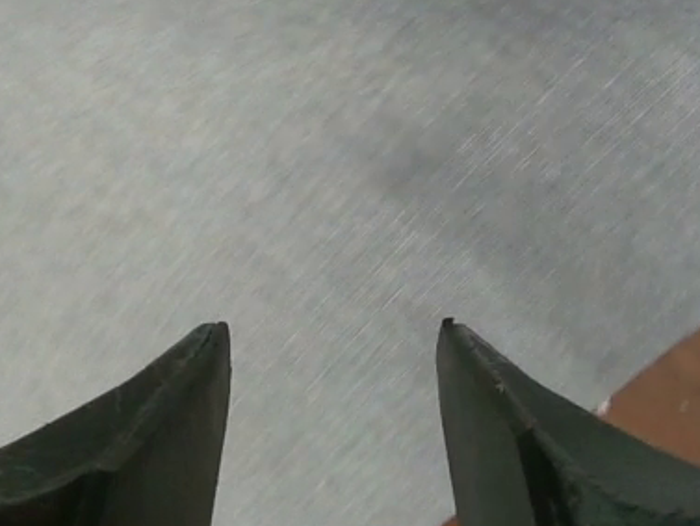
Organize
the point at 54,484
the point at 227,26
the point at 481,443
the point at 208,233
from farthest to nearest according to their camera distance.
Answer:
1. the point at 208,233
2. the point at 227,26
3. the point at 481,443
4. the point at 54,484

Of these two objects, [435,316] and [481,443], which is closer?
[481,443]

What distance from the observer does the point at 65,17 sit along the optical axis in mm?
223

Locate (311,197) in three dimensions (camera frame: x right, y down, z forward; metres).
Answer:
(-0.012, -0.019, 0.216)

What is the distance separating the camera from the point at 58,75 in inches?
9.13

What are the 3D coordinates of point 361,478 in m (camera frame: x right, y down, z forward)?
(0.004, 0.072, 0.247)

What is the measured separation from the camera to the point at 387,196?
0.680ft

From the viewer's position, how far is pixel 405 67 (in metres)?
0.193

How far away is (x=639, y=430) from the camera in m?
0.206

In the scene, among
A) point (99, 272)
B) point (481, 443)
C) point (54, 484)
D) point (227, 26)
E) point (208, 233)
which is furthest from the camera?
point (99, 272)

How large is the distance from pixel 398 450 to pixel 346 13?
0.443 feet

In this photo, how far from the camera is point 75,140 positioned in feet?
0.783

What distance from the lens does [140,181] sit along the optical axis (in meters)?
0.235

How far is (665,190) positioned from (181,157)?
0.139 metres

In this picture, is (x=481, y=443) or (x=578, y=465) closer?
(x=578, y=465)

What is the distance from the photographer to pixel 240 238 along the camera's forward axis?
230 mm

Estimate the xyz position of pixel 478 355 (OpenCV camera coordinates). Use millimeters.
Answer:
(21, 15, 119)

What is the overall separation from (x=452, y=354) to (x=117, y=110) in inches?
5.74

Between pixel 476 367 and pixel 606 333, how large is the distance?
98 mm

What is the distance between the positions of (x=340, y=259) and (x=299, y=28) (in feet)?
0.220

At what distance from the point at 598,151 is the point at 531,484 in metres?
0.123

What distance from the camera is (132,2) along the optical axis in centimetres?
21.4

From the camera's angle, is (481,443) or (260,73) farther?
(260,73)
